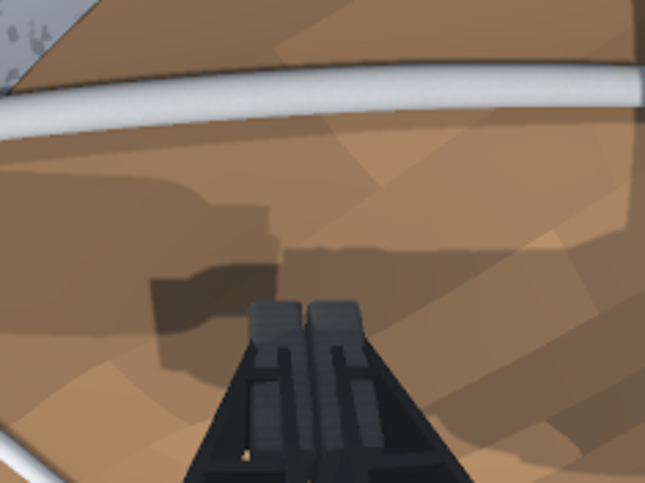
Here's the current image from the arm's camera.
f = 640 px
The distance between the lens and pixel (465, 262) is 11 centimetres.
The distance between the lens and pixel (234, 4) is 8 centimetres.
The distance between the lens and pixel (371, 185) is 10 centimetres.
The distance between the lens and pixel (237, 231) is 10 centimetres.
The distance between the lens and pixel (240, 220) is 10 centimetres.
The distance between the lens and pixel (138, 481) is 15 centimetres.
